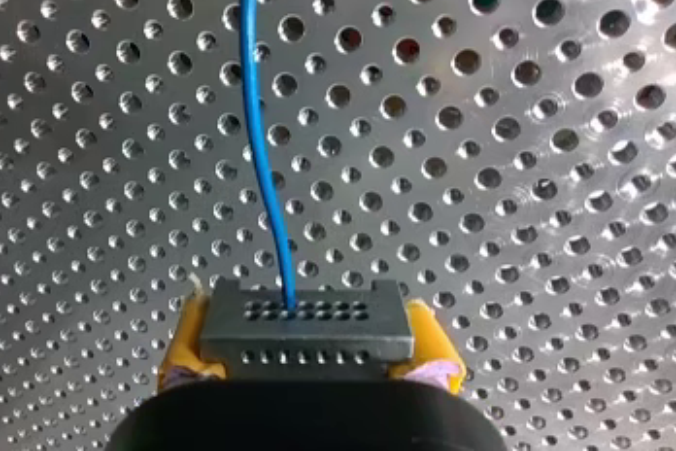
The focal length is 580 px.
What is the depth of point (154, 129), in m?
0.238
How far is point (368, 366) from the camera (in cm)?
11.5
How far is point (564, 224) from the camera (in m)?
0.223
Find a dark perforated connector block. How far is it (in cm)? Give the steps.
Pixel: (333, 339)
Edge pixels: (202, 329), (408, 329)
Apparent size = 408 − 202 = 206 px
Physical size ≈ 4.0 cm
Distance = focal length × physical size / apparent size = 580 × 4.0 / 206 = 11.3 cm
